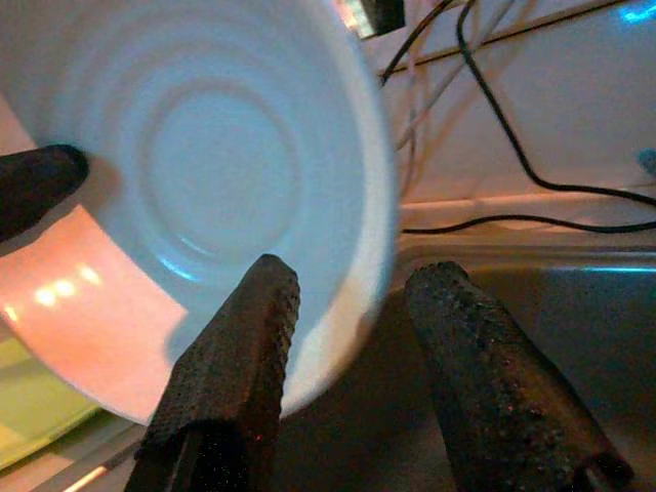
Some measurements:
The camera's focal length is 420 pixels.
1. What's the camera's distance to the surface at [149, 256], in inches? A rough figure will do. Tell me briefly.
The surface at [149, 256] appears at a camera distance of 7 in.
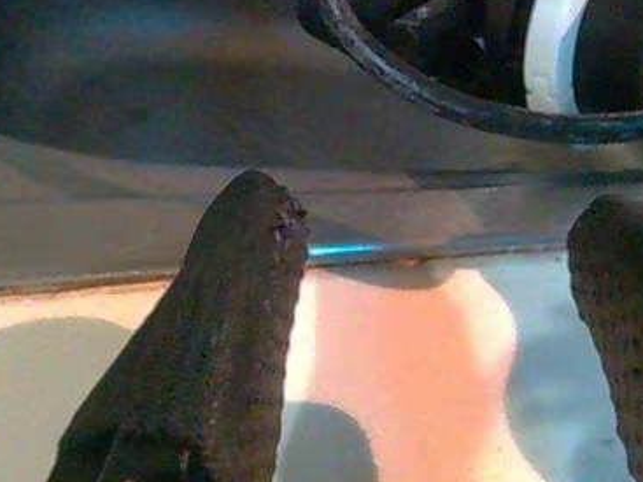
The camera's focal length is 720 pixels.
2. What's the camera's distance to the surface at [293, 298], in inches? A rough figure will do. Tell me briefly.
The surface at [293, 298] appears at a camera distance of 4 in.
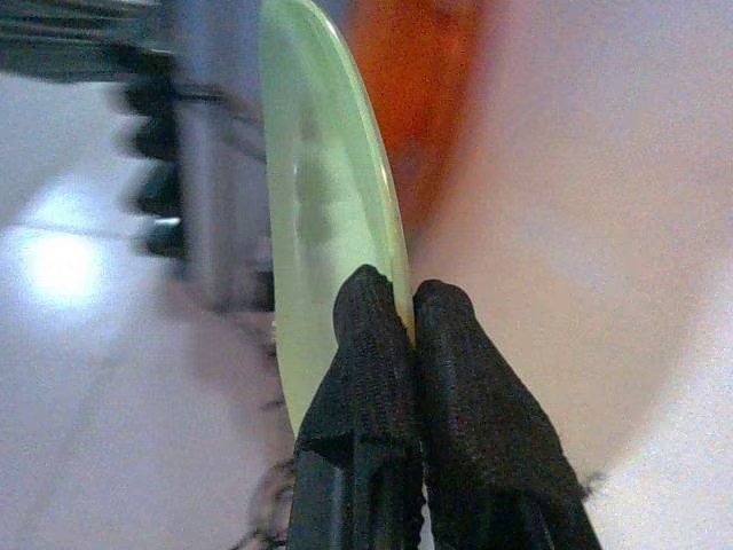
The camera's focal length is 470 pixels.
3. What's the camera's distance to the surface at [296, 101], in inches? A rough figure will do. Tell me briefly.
The surface at [296, 101] appears at a camera distance of 7 in.
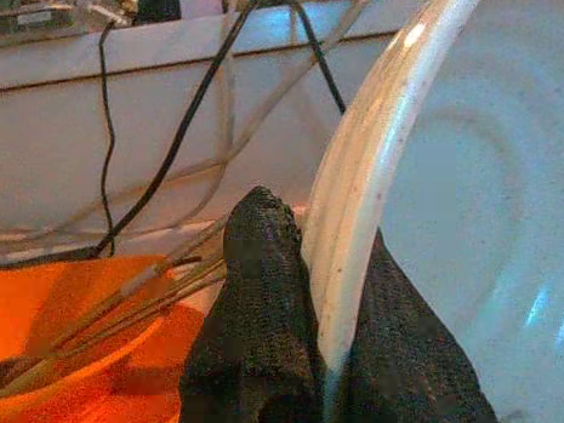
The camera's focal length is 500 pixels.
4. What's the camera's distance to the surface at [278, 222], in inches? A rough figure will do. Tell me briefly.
The surface at [278, 222] appears at a camera distance of 3 in.
